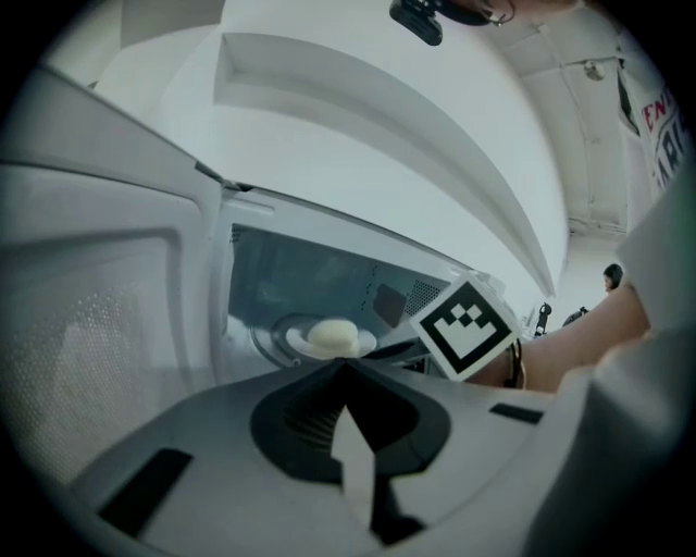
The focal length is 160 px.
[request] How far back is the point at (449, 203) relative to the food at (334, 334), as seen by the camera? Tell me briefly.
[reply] Close to 34.5 cm.
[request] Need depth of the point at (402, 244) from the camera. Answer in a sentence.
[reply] The depth is 17.3 cm.
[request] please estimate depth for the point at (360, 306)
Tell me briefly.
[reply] About 45.0 cm from the camera.
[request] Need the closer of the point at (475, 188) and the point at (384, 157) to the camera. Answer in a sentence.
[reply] The point at (384, 157) sits closer.
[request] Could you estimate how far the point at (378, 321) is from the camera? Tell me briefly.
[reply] 37.0 cm, roughly.
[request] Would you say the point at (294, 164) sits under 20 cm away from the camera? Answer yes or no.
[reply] no
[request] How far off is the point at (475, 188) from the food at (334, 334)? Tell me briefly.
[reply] ~93.1 cm
